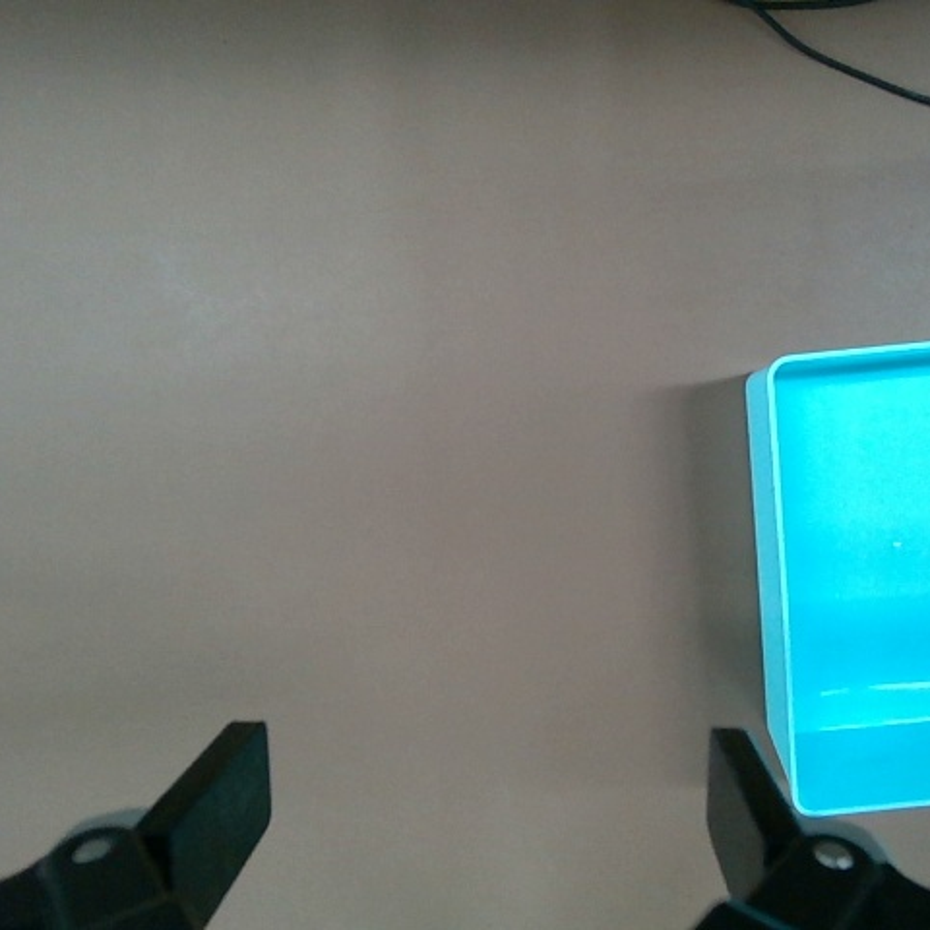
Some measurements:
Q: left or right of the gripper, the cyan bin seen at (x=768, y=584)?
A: The lateral correction needed for the cyan bin seen at (x=768, y=584) is to the right.
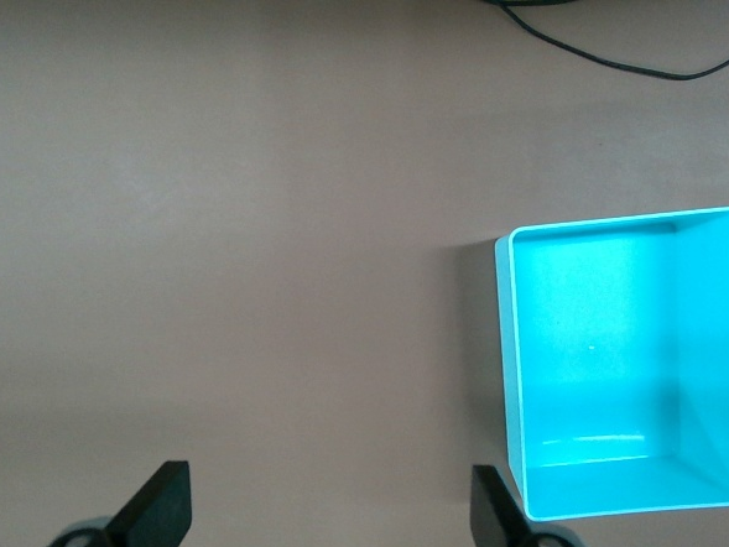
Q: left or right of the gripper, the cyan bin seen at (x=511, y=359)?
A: The lateral correction needed for the cyan bin seen at (x=511, y=359) is to the right.
